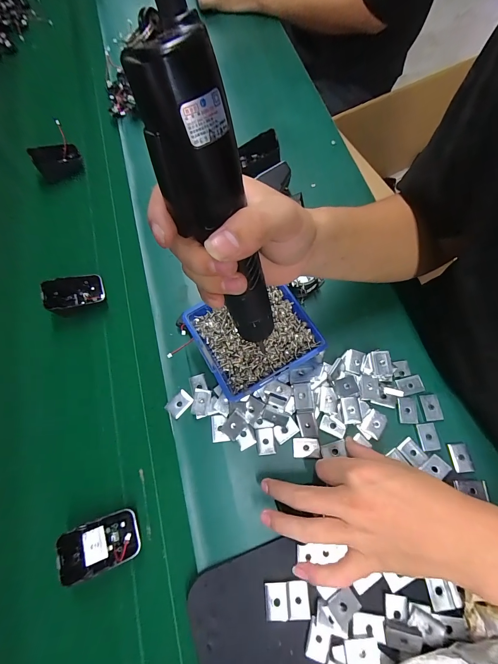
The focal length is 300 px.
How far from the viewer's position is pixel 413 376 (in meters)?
0.35

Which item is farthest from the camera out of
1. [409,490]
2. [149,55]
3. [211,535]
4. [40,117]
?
[40,117]

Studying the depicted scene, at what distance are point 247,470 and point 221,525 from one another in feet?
0.19

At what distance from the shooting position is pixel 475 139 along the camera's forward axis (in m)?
0.21

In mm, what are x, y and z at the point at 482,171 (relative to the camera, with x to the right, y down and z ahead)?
(162, -112, 210)

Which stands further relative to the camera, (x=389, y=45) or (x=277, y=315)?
(x=389, y=45)

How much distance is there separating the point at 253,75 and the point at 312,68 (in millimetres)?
257

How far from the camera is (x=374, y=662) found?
25.6cm

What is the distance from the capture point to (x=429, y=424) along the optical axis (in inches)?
13.07

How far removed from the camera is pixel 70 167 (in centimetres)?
47.1

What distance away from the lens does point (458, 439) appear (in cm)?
33.9

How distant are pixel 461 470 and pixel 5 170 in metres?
1.47

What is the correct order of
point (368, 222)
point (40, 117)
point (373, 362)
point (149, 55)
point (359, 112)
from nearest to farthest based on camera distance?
point (149, 55)
point (368, 222)
point (373, 362)
point (359, 112)
point (40, 117)

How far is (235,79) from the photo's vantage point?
0.53 m

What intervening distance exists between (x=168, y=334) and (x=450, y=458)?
34.4 centimetres

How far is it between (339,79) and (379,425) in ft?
2.77

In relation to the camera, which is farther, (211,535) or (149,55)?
(211,535)

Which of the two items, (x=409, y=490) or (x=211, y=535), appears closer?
(x=409, y=490)

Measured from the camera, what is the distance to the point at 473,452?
0.33 metres

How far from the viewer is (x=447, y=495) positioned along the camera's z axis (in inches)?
8.71

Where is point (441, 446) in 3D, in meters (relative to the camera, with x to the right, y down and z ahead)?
(0.207, 0.123, 0.323)

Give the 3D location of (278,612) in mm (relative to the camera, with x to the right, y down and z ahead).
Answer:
(27, 253, 272)

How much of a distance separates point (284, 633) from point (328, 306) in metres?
0.34
